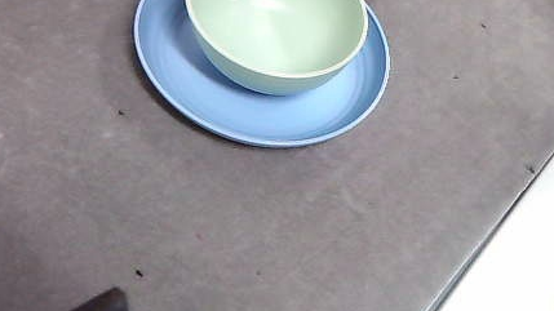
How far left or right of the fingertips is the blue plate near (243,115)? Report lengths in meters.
About 0.079 m left.

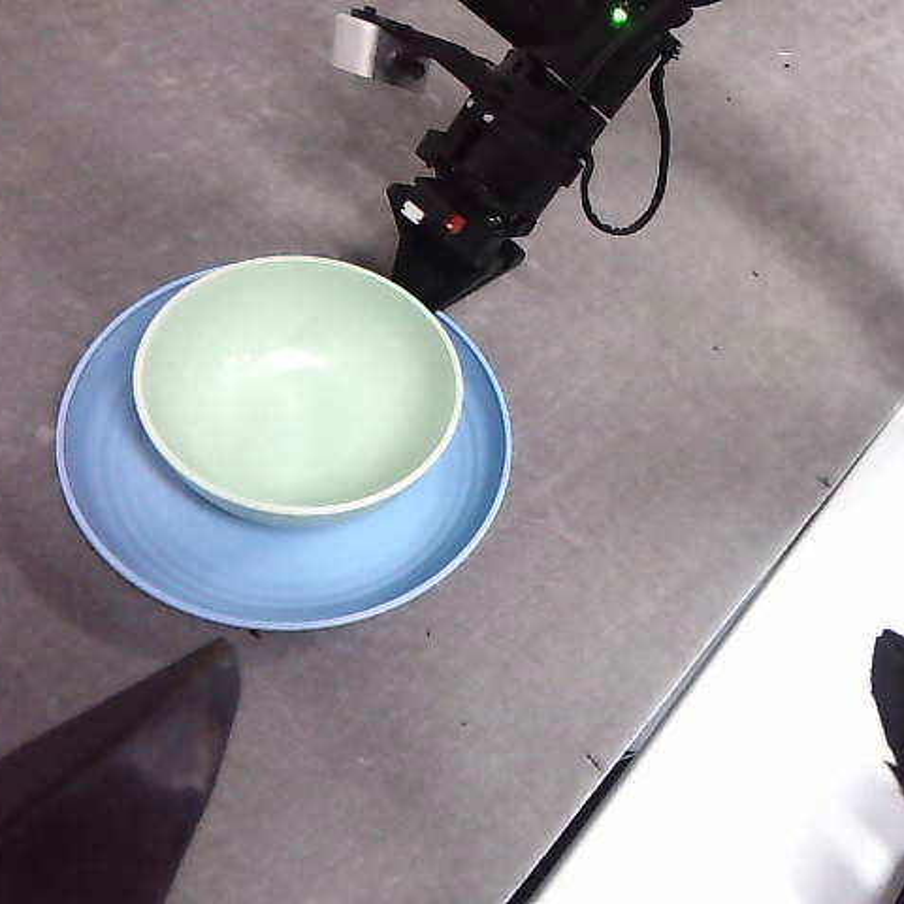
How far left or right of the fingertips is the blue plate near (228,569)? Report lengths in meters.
About 0.144 m left.

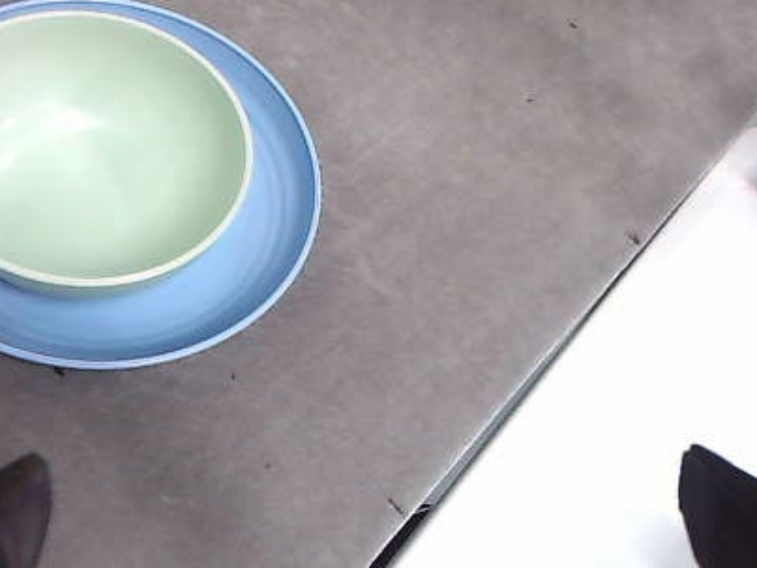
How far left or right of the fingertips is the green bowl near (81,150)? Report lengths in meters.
About 0.139 m left.

